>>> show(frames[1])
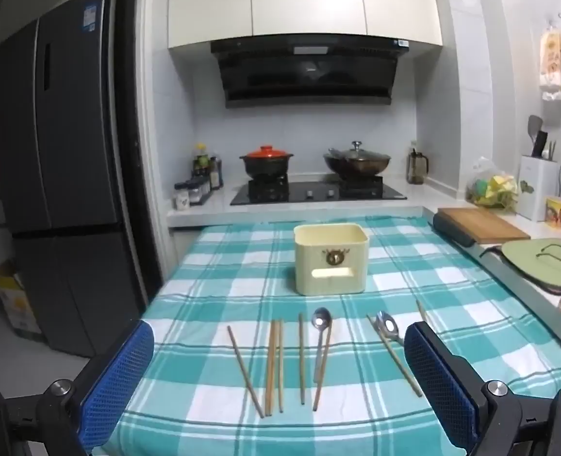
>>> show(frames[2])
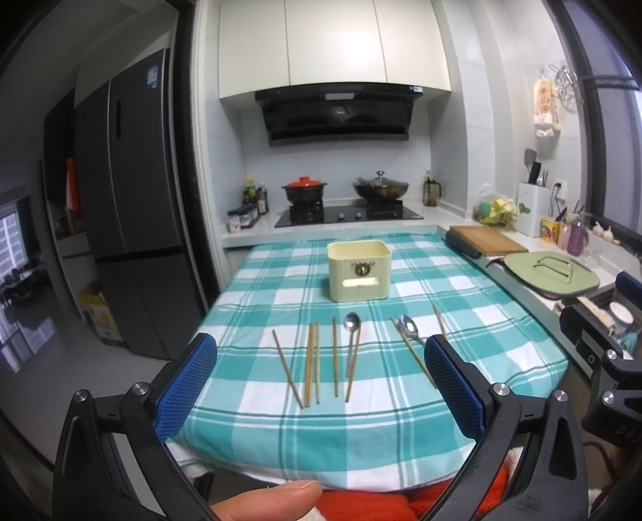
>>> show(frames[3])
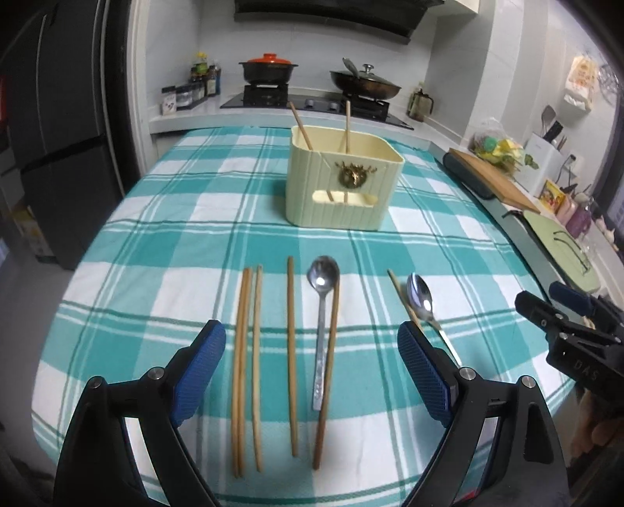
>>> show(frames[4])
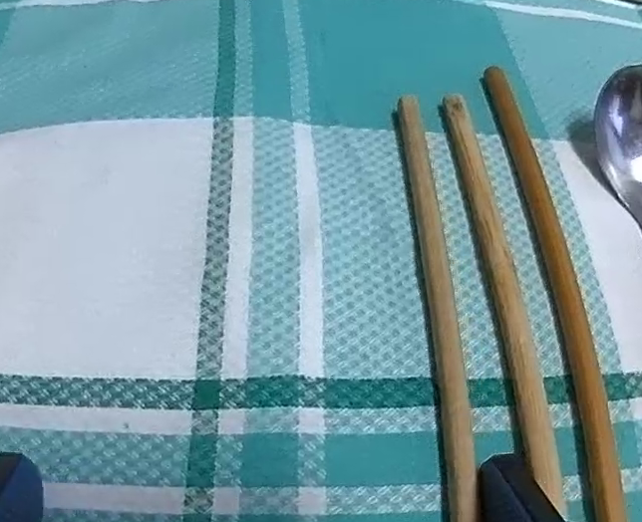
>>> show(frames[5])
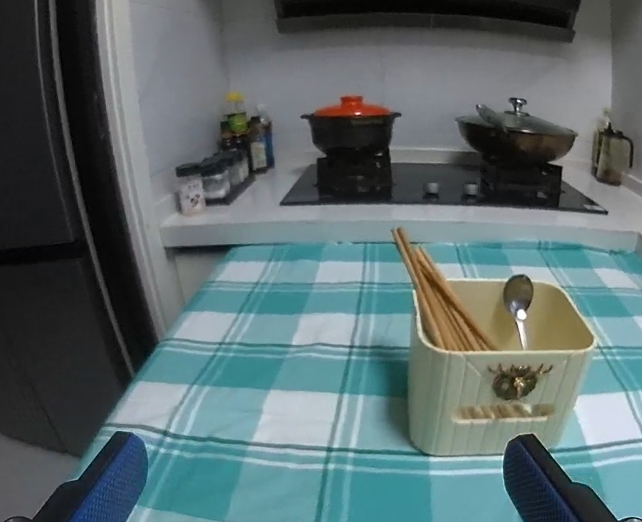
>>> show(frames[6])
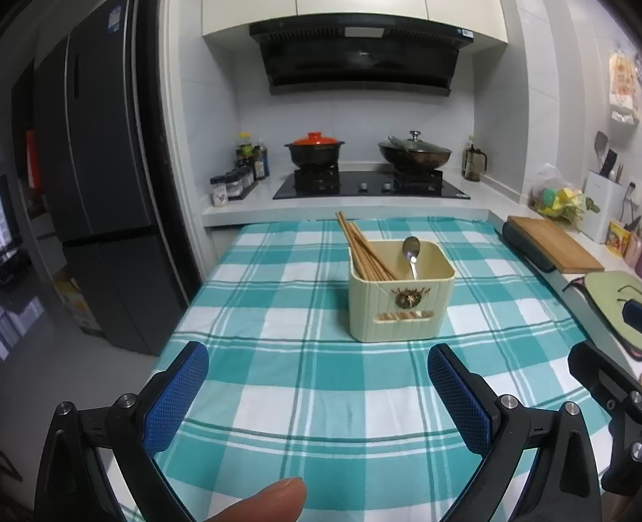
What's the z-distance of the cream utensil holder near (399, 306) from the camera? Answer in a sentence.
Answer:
The depth of the cream utensil holder near (399, 306) is 0.366 m.
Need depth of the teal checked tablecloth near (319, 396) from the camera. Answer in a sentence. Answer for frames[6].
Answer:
The depth at the teal checked tablecloth near (319, 396) is 0.330 m.
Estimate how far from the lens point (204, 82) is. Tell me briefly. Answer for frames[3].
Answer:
The distance between the lens and point (204, 82) is 0.836 m.
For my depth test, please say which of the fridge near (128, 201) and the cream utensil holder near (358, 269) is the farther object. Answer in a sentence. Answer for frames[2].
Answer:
Between the fridge near (128, 201) and the cream utensil holder near (358, 269), the object deeper in the scene is the fridge.
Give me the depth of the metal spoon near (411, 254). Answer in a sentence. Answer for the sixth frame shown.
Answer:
The distance between the lens and the metal spoon near (411, 254) is 0.447 m.
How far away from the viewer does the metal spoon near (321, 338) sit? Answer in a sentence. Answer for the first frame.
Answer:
Relative to the camera, the metal spoon near (321, 338) sits at a depth of 0.511 m.
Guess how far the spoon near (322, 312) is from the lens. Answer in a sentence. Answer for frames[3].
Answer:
In camera coordinates, the spoon near (322, 312) has a depth of 0.263 m.
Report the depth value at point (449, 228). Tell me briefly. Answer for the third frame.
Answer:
Point (449, 228) appears at a camera distance of 0.428 m.
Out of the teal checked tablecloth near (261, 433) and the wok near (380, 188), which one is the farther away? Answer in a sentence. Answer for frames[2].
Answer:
Given the teal checked tablecloth near (261, 433) and the wok near (380, 188), the farther one from the lens is the wok.
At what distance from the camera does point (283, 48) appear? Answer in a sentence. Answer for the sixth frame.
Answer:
Seen from the camera, point (283, 48) lies at a depth of 0.839 m.
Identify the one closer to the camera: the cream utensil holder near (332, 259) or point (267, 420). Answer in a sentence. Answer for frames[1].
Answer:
Of the cream utensil holder near (332, 259) and point (267, 420), the shallower in depth is point (267, 420).
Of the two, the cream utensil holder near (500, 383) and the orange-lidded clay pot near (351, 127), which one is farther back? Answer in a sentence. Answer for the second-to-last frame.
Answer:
Comparing the orange-lidded clay pot near (351, 127) and the cream utensil holder near (500, 383), the more distant object is the orange-lidded clay pot.
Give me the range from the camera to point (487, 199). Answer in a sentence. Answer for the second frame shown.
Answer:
Seen from the camera, point (487, 199) lies at a depth of 0.993 m.
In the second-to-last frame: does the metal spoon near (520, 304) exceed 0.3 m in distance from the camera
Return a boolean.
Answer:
True
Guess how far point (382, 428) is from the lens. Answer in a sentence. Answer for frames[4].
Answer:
Seen from the camera, point (382, 428) lies at a depth of 0.121 m.
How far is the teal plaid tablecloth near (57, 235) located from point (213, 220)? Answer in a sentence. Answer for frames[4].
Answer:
In the real scene, the teal plaid tablecloth near (57, 235) and point (213, 220) are separated by 0.039 m, point to point.
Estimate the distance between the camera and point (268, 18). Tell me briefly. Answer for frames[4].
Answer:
Looking through the camera, point (268, 18) is about 0.194 m away.
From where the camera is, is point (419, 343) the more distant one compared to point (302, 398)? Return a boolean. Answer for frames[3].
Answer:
False
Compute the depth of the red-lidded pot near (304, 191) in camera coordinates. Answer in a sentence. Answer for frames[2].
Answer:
Along the camera's viewing axis, the red-lidded pot near (304, 191) is 1.256 m out.
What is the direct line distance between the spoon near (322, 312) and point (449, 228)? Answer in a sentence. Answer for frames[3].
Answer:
distance from the spoon near (322, 312) to point (449, 228) is roughly 0.338 m
